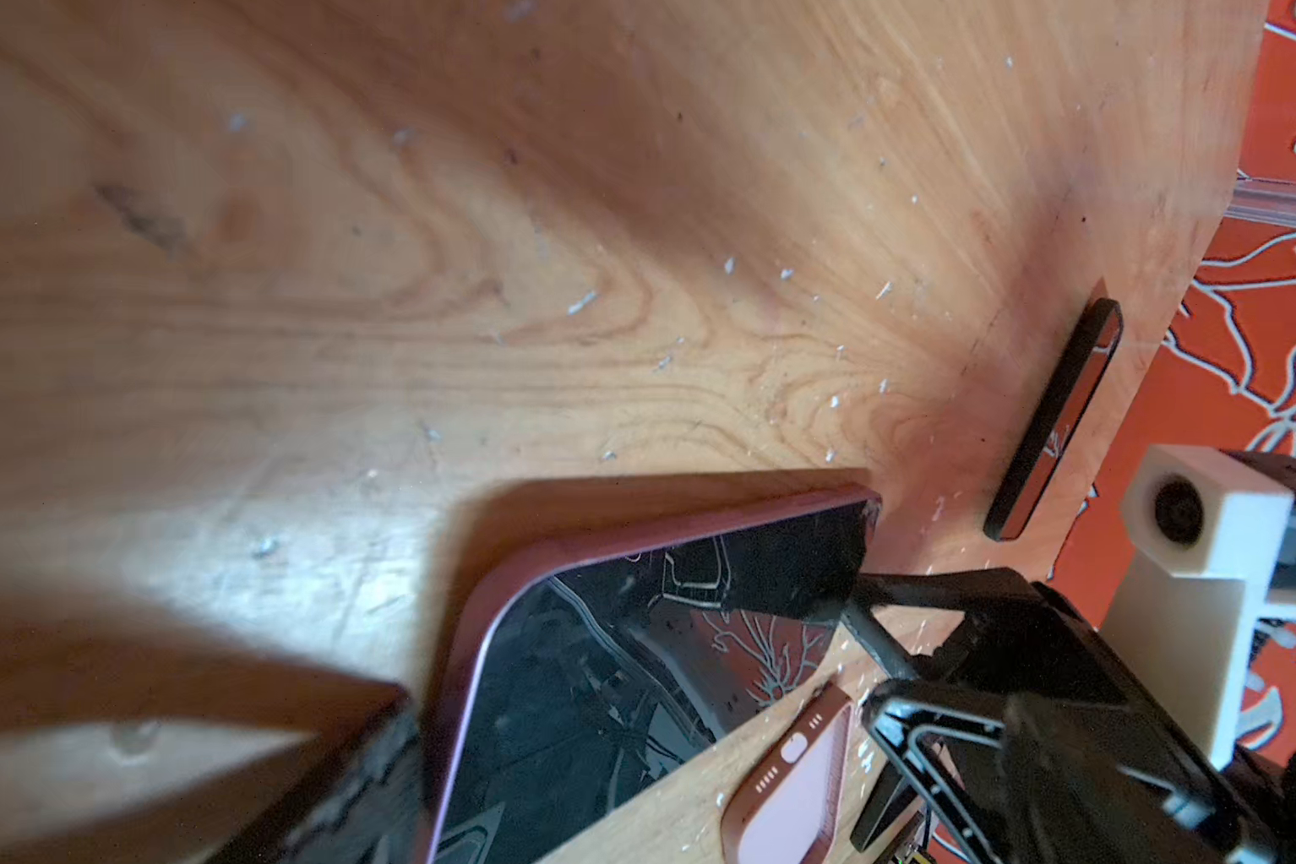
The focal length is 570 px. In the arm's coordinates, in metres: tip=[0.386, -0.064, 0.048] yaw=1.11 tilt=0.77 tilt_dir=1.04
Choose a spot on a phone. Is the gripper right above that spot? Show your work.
Phone: pixel (630, 639)
Where the gripper would land: (602, 633)
Gap right in the image: about 0.007 m
Gap up in the image: about -0.007 m
Image right, in the arm's axes = (cos(yaw), sin(yaw)) = (cos(1.11), sin(1.11)) = (0.445, 0.896)
Image up, in the arm's axes = (-sin(yaw), cos(yaw)) = (-0.896, 0.445)
Move = gap right * image right + gap up * image up = 0.007 * (0.445, 0.896) + (-0.007) * (-0.896, 0.445) = (0.009, 0.003) m
Target = tip + move = (0.386, -0.064) + (0.009, 0.003) = (0.395, -0.061) m
Length of the move = sqrt(0.009^2 + 0.003^2) = 0.009 m
Lined up (within 0.02 m)? 0.009 < 0.02, so yes
